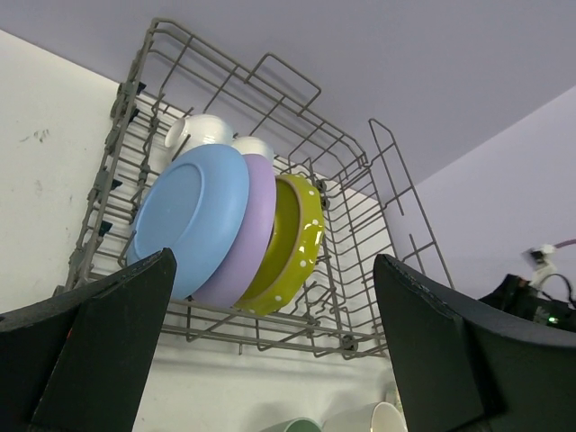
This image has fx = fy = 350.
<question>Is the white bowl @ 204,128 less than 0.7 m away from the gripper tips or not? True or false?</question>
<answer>true</answer>
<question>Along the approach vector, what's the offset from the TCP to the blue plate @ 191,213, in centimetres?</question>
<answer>about 15 cm</answer>
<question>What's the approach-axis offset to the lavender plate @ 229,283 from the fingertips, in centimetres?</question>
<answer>about 9 cm</answer>
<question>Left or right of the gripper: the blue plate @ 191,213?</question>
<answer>left</answer>
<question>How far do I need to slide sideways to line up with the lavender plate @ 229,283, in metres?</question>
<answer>0.05 m left</answer>
